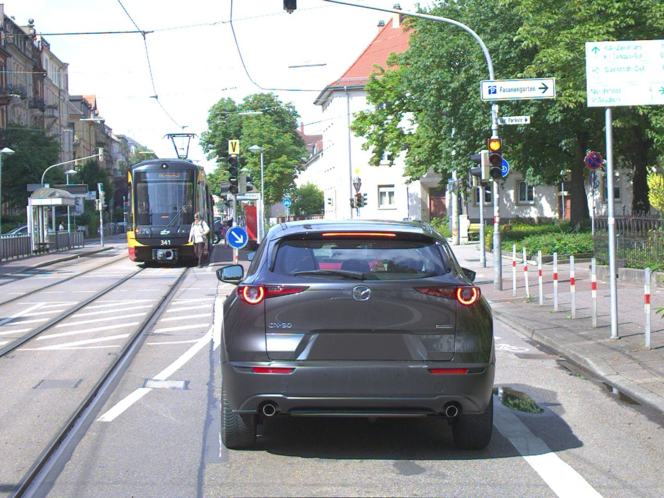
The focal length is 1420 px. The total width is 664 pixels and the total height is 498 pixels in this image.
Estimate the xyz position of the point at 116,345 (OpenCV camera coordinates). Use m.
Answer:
(-2.61, 1.16, 17.25)

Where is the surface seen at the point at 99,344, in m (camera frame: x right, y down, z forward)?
(-2.84, 1.16, 17.35)

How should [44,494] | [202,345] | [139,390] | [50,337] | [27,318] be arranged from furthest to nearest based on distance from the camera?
[27,318]
[50,337]
[202,345]
[139,390]
[44,494]

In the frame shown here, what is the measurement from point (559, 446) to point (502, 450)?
1.76 ft

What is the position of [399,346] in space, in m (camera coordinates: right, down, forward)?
(0.42, 0.60, 8.82)

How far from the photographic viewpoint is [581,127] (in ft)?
154

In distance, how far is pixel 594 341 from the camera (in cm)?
1728

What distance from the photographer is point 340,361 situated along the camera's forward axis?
8906 mm

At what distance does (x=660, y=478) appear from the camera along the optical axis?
881 cm

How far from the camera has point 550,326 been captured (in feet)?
64.3

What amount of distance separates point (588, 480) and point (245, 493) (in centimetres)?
215

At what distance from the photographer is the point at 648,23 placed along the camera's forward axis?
38.3m

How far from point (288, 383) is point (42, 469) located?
158cm

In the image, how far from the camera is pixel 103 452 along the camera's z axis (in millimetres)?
9249

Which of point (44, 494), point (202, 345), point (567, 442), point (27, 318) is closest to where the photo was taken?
point (44, 494)

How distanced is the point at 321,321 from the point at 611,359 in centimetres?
729

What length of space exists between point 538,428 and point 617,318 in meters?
9.58

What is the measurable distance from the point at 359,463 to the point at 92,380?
197 inches

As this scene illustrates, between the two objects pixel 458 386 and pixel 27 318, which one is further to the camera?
pixel 27 318

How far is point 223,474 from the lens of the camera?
863cm

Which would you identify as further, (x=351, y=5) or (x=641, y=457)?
(x=351, y=5)

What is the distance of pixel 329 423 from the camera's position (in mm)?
8971

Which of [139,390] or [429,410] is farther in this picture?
[139,390]
